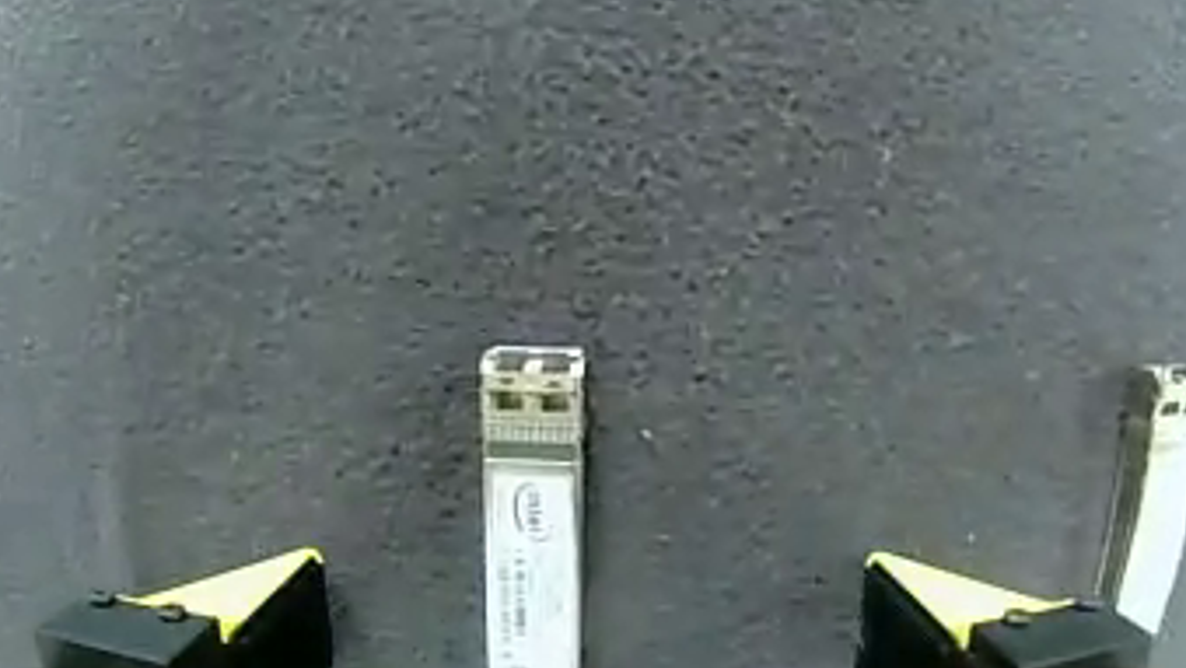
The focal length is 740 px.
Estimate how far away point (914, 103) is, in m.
0.106
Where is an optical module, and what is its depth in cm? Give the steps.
Pixel: (533, 575)
Opposite edges: (484, 529), (582, 529)
Size in the image = 582 - 484 = 98 px
Real size ≈ 1.4 cm
Distance from the camera = focal length * real size / size in the image = 740 * 1.4 / 98 = 10.6 cm
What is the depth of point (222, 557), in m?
0.106
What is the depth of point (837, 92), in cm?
10.7
